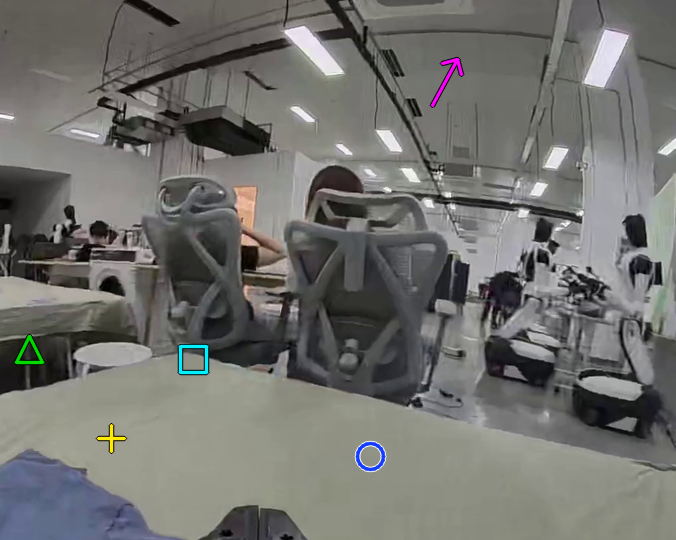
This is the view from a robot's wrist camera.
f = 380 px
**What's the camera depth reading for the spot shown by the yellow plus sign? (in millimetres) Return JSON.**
{"answer_mm": 550}

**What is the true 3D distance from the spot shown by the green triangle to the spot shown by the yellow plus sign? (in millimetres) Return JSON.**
{"answer_mm": 1484}

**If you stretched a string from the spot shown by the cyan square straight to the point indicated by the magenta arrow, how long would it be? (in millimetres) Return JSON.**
{"answer_mm": 6815}

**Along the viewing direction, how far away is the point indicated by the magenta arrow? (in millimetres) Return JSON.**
{"answer_mm": 5956}

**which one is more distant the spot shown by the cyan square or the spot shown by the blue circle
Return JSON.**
{"answer": "spot shown by the cyan square"}

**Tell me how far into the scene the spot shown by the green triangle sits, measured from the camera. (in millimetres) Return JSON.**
{"answer_mm": 1464}

